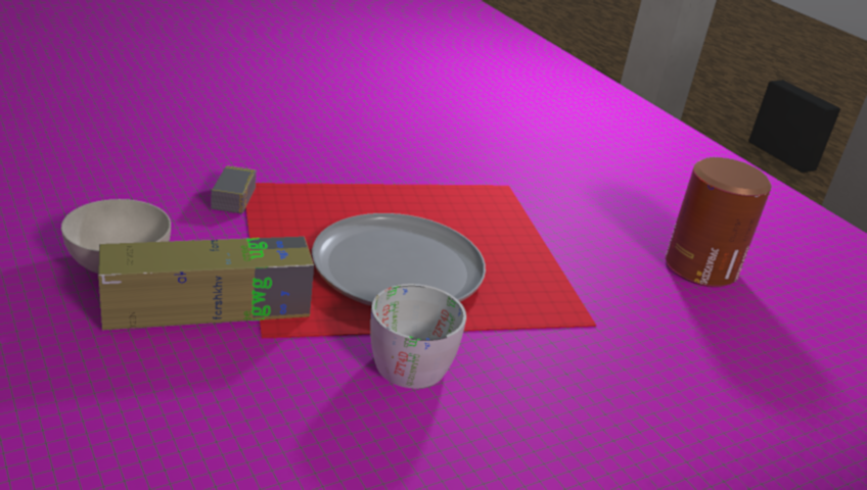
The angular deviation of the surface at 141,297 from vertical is 0°.
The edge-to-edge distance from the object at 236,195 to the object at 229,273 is 5.1 in.
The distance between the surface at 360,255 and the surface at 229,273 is 6.4 in.
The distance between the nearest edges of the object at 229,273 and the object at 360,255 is 0.7 in.
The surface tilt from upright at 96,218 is 18°.
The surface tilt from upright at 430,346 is 1°.
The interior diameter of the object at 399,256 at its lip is 6.2 in.
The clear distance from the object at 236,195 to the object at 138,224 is 3.2 in.
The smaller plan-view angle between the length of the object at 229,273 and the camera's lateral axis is 17°.
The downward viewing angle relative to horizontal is 31°.
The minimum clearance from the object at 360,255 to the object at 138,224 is 4.9 in.
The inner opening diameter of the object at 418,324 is 2.7 in.
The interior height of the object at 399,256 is 0.4 in.
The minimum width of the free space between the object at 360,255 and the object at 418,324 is 1.0 in.
